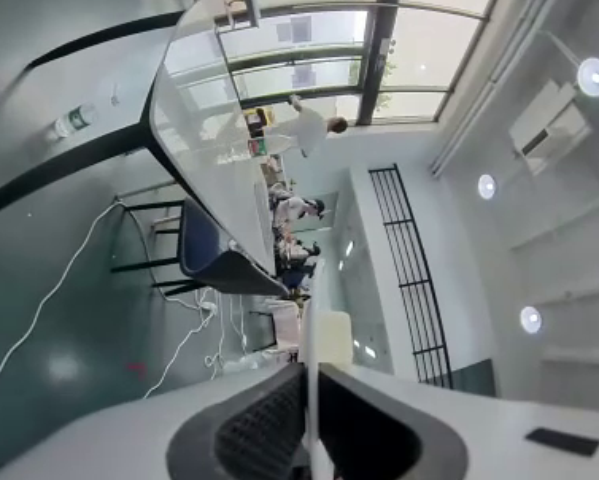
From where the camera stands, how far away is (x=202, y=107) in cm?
59.1

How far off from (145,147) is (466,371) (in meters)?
6.481

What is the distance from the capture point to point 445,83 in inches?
159.99

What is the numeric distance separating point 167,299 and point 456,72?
5.991m

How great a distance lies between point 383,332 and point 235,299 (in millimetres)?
3483

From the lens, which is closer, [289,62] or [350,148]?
[289,62]

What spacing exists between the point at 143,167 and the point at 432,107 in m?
5.847

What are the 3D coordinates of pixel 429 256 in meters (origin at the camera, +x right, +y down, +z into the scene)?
(3.009, 0.382, 5.139)

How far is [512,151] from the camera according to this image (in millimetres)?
4028

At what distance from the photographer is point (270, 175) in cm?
475.6

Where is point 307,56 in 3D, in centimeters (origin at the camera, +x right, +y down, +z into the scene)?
(11.7, -306.1, 345.3)

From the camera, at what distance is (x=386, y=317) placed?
473.9cm

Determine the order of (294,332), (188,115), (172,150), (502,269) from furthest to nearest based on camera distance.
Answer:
1. (502,269)
2. (294,332)
3. (188,115)
4. (172,150)

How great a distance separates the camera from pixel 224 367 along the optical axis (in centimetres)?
206.6

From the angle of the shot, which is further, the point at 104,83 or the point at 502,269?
the point at 502,269

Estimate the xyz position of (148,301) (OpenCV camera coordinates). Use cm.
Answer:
(-88.0, 35.4, 125.4)

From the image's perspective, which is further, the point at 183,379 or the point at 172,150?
the point at 183,379

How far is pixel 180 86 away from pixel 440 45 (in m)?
5.055

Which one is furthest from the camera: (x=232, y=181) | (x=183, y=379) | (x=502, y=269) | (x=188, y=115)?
(x=502, y=269)

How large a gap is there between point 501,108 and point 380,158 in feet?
9.659

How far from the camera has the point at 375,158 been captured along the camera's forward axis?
5.555m

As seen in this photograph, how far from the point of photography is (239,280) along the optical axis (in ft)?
3.352

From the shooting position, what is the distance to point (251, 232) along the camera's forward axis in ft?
3.264
